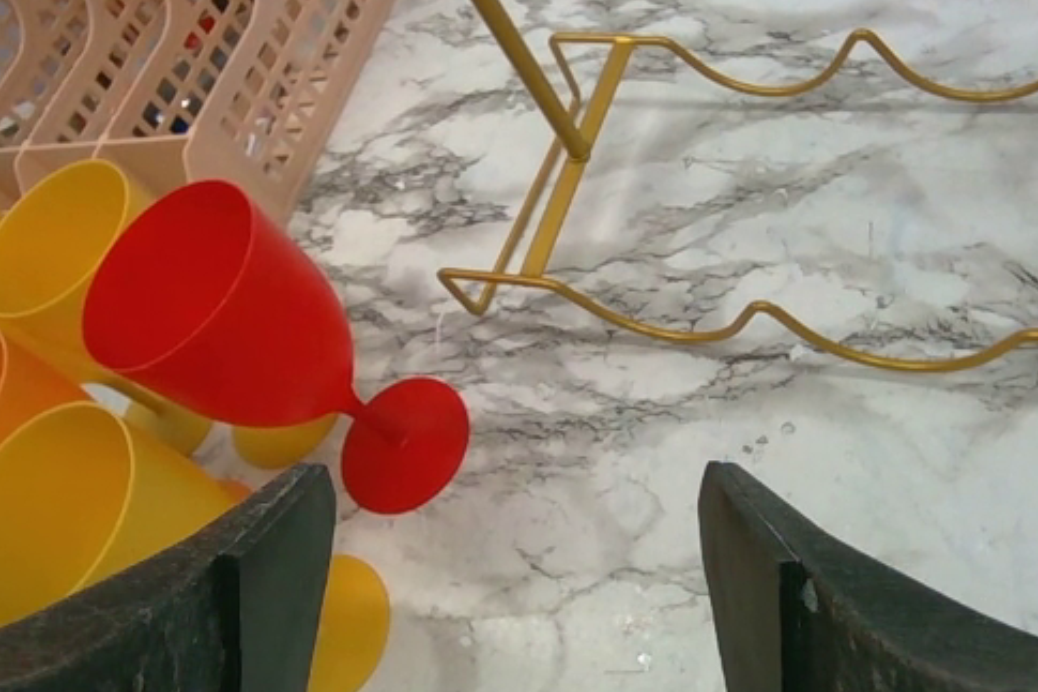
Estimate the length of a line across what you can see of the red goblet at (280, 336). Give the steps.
Actual span ≈ 18.4 cm
Edge pixels: (111, 244), (467, 438)
Span in pixels = √((467 − 111)² + (438 − 244)²) = 405 px
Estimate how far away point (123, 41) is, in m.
0.664
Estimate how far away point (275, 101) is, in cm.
59.3
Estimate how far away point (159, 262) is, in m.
0.375
